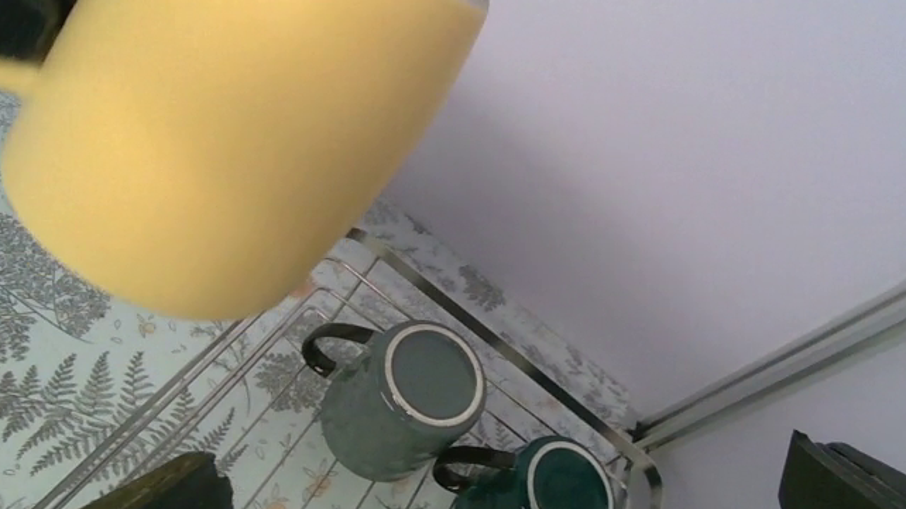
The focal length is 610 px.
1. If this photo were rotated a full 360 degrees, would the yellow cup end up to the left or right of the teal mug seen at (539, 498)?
Left
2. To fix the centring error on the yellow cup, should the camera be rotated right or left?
Left
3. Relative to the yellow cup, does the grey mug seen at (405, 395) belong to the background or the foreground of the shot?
The background
